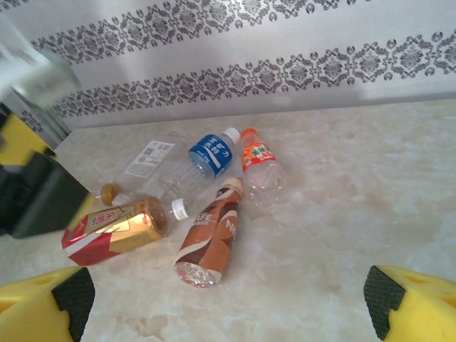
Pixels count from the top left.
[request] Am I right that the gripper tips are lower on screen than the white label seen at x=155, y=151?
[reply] Yes
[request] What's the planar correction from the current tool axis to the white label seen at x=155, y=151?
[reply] Left 13 cm, down 11 cm
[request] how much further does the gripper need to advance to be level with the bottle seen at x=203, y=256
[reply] About 18 cm
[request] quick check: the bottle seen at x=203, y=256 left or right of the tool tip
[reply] Left
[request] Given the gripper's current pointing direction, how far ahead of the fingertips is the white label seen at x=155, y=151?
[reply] About 41 cm
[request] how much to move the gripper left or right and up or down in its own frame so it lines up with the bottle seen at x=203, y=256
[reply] Left 3 cm, down 15 cm
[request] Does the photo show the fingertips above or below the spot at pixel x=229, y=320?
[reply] Above
